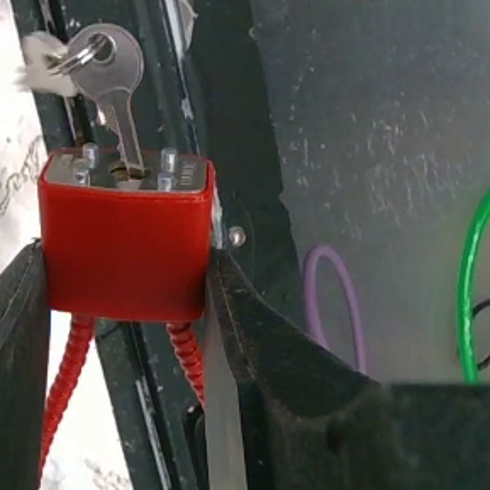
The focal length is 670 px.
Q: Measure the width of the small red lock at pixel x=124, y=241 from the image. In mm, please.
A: 32
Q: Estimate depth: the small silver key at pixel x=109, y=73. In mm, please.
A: 127
